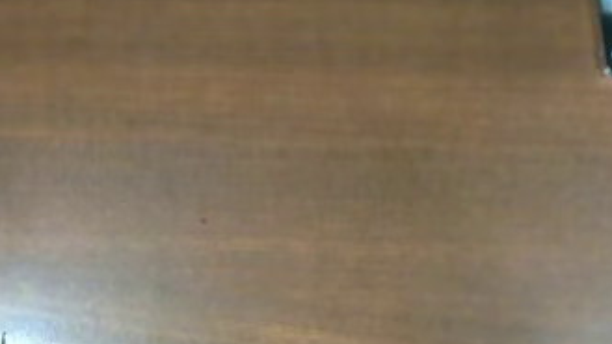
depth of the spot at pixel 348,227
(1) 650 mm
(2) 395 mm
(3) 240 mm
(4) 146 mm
2
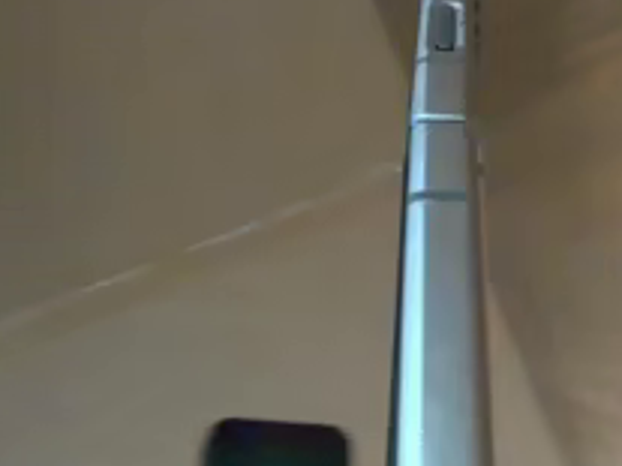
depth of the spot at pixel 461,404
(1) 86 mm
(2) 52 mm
1
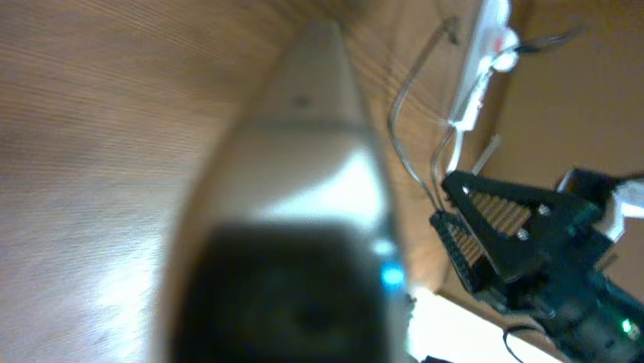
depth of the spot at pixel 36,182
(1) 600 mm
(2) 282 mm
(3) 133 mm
3
